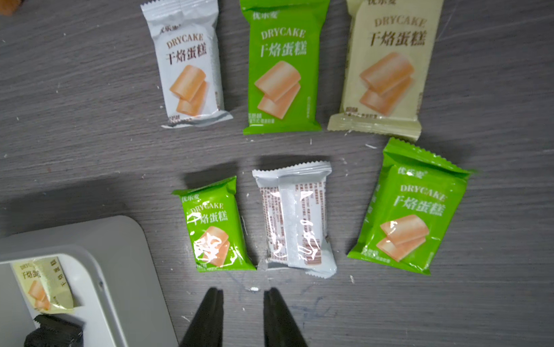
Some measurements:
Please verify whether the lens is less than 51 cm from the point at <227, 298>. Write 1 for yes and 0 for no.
1
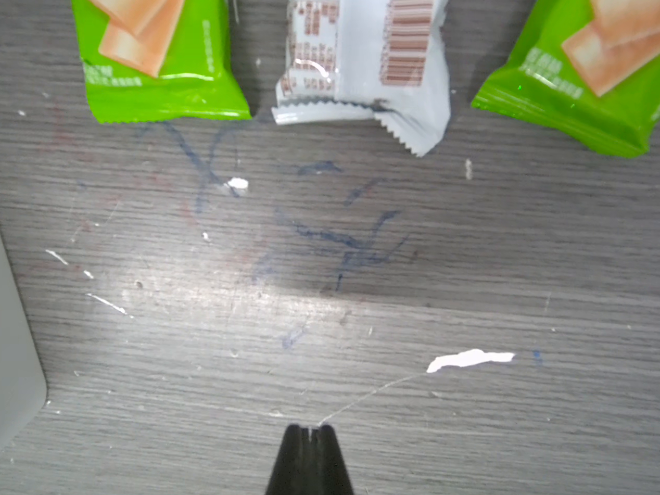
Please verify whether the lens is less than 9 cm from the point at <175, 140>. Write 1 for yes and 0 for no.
0
